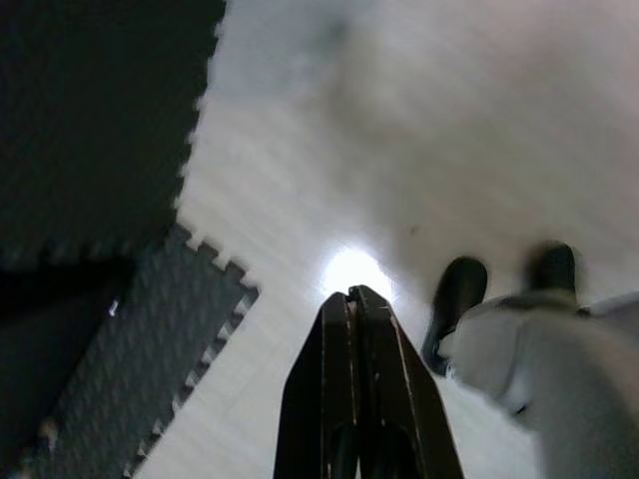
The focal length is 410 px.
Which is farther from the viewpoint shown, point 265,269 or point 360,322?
point 265,269

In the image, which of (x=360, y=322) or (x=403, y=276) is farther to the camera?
(x=403, y=276)

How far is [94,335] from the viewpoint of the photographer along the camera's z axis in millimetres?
745

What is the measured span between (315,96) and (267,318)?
373mm

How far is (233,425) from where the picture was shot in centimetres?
73.5

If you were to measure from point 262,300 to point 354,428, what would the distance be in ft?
2.086

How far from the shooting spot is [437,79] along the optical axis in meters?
0.600

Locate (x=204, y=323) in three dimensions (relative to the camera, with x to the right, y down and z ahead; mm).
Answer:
(-208, 152, 707)

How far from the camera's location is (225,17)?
654mm

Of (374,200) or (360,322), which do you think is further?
(374,200)

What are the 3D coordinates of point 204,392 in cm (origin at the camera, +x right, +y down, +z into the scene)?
(-21.6, 28.3, 73.3)

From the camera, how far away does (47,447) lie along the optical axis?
80.8 centimetres

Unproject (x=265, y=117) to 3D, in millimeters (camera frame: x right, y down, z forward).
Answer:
(-94, -193, 655)

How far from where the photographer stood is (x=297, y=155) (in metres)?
0.650

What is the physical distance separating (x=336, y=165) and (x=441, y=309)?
10.82 inches

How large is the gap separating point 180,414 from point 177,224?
0.357m

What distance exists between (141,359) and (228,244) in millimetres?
279

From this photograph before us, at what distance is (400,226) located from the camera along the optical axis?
0.635 metres

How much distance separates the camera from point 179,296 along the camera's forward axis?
704mm

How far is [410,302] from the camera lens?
644 mm

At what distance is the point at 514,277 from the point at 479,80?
11.82 inches
